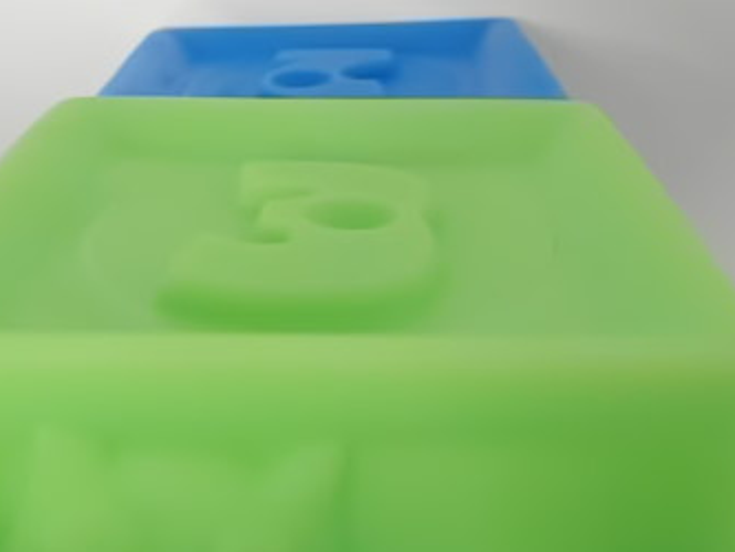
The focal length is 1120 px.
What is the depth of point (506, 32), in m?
0.157
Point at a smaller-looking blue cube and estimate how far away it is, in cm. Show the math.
Location: (469, 56)
Endpoints: (126, 59), (541, 59)
Apparent size = 541 − 126 = 415 px
Real size ≈ 5.4 cm
Depth = focal length × real size ÷ apparent size = 1120 × 5.4 ÷ 415 = 14.6 cm
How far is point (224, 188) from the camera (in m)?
0.089
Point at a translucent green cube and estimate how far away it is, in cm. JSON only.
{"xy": [248, 383], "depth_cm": 6.6}
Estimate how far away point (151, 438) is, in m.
0.067
